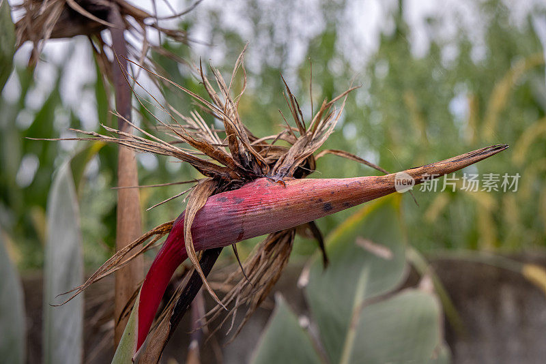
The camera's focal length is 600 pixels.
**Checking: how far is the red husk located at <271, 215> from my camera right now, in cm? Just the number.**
27.8

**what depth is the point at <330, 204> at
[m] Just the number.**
0.276

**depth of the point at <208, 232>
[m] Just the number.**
0.284

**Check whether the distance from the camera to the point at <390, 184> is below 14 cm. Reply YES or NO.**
NO

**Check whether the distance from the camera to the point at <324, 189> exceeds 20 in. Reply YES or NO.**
NO

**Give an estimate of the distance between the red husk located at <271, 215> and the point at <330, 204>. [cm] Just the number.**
2.8

